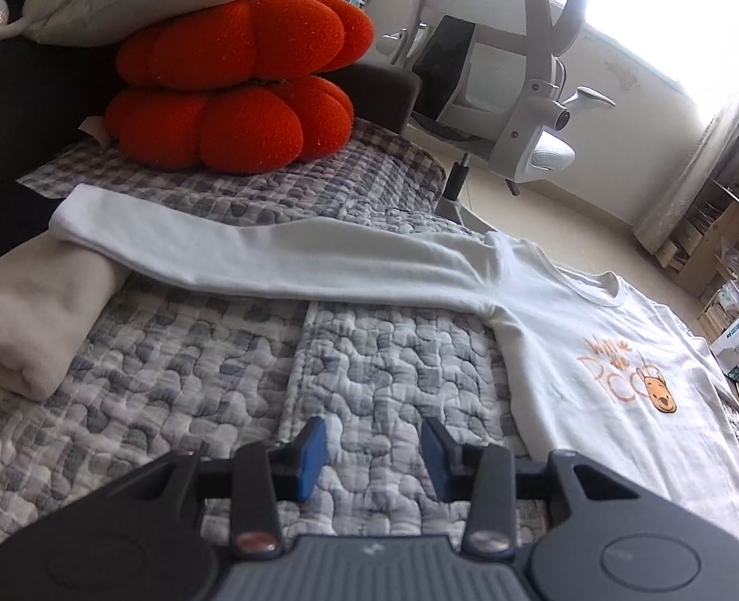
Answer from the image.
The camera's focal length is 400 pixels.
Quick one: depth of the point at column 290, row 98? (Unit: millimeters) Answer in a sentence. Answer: The z-distance from the camera to the point at column 290, row 98 is 480 millimeters.
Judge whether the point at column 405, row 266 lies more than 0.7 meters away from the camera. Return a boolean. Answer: False
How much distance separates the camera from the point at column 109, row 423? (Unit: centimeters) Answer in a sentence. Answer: The camera is separated from the point at column 109, row 423 by 19.5 centimeters.
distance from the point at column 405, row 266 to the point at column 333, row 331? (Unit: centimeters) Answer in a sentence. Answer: The straight-line distance between the point at column 405, row 266 and the point at column 333, row 331 is 10.2 centimeters.
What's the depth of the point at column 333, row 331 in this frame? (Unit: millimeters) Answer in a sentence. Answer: Along the camera's viewing axis, the point at column 333, row 331 is 282 millimeters out.
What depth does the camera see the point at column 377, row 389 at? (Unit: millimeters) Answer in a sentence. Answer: Relative to the camera, the point at column 377, row 389 sits at a depth of 252 millimeters.
